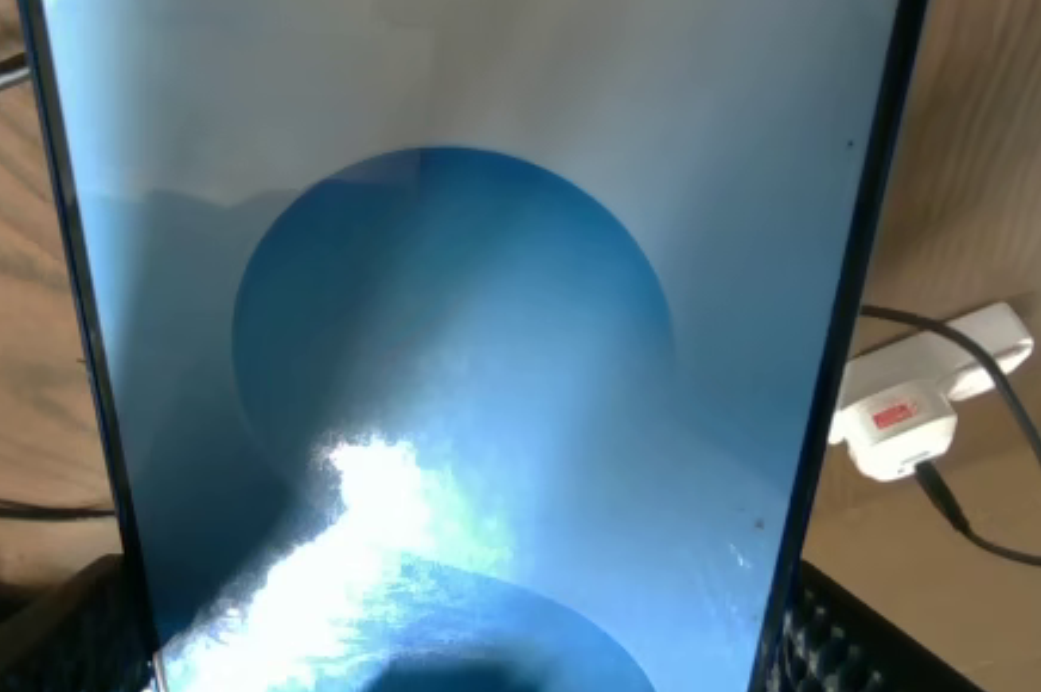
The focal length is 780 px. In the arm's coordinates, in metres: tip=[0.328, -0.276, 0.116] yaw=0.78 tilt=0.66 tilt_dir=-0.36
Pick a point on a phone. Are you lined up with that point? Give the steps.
Phone: at (471, 134)
Going straight down, the gripper lands at: (457, 602)
Offset right in the picture ≈ 0.010 m
Offset up in the picture ≈ 0.046 m
Picture right, in the arm's axes = (cos(yaw), sin(yaw)) = (cos(0.78), sin(0.78)) = (0.711, 0.703)
Picture up, in the arm's axes = (-sin(yaw), cos(yaw)) = (-0.703, 0.711)
Move = offset right × picture right + offset up × picture up = 0.010 × (0.711, 0.703) + 0.046 × (-0.703, 0.711) = (-0.025, 0.040) m
Goal = tip + move = (0.328, -0.276) + (-0.025, 0.040) = (0.303, -0.236) m
Distance to move = √((-0.025)² + 0.040²) = 0.047 m
Lined up (within 0.02 m)? 0.047 ≥ 0.02, so no
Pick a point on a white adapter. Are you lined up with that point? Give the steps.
White adapter: at (906, 378)
Going straight down, the gripper lands at: (457, 602)
Offset right in the picture ≈ 0.267 m
Offset up in the picture ≈ -0.256 m (as if seen from straight overhead; perspective puts the point's pixel above the landing spot)
Picture right, in the arm's axes = (cos(yaw), sin(yaw)) = (cos(0.78), sin(0.78)) = (0.711, 0.703)
Picture up, in the arm's axes = (-sin(yaw), cos(yaw)) = (-0.703, 0.711)
Move = offset right × picture right + offset up × picture up = 0.267 × (0.711, 0.703) + (-0.256) × (-0.703, 0.711) = (0.370, 0.006) m
Goal = tip + move = (0.328, -0.276) + (0.370, 0.006) = (0.698, -0.270) m
Distance to move = √(0.370² + 0.006²) = 0.370 m
Lined up (within 0.02 m)? 0.370 ≥ 0.02, so no
